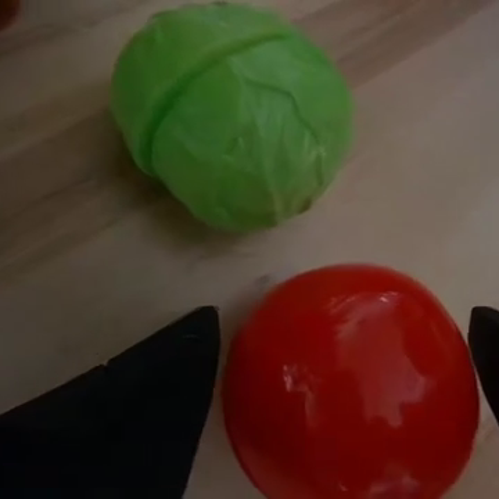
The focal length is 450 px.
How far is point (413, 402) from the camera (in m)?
0.083
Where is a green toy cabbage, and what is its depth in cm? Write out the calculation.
Position in the image: (233, 112)
Edges: (140, 30), (323, 191)
Apparent span = sqrt((323 - 140)^2 + (191 - 30)^2) = 244 px
Real span: about 5.0 cm
Distance from the camera = focal length * real span / apparent span = 450 * 5.0 / 244 = 9.2 cm
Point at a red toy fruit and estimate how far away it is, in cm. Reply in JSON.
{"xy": [352, 377], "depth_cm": 8.1}
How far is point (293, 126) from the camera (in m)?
0.094
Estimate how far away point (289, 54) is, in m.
0.094
